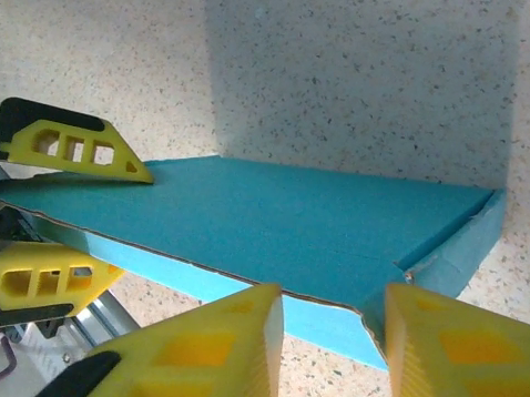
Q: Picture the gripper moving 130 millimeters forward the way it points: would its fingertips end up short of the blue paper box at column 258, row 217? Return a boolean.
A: False
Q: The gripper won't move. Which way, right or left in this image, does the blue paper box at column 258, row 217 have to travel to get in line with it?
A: Right
